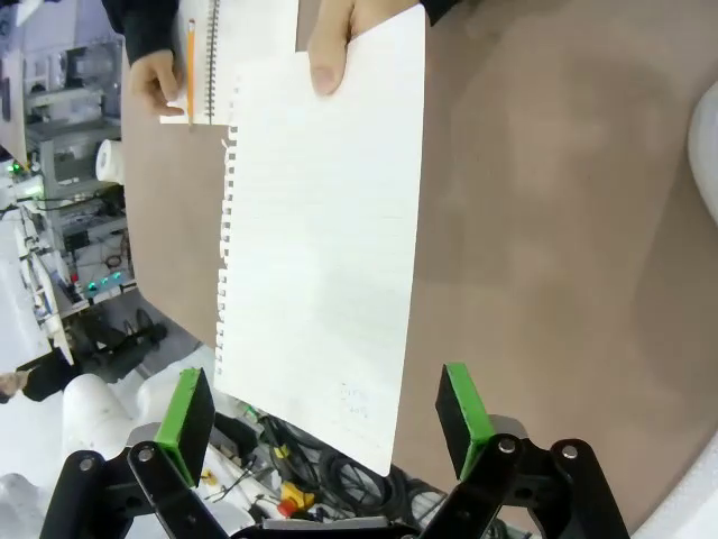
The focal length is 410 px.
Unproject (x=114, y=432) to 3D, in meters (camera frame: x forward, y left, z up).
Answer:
(0.585, 0.428, -0.268)

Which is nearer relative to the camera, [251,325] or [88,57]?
[251,325]

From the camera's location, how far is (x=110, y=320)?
274.5cm

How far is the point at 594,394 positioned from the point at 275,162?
31.2cm

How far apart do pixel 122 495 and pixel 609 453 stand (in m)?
0.387

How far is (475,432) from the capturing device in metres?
0.100

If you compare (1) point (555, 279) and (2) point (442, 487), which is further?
(2) point (442, 487)

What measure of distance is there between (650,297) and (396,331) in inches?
8.72

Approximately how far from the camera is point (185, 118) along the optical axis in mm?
493

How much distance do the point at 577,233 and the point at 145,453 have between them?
298 mm

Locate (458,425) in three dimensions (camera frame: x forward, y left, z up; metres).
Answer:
(0.112, -0.029, -0.042)

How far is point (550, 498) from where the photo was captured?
0.086 m

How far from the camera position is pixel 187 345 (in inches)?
103.22

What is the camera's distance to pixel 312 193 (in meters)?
0.199

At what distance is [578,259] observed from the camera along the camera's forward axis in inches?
11.05

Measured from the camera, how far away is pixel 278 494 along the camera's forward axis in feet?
3.038

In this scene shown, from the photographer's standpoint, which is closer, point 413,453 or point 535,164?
point 535,164
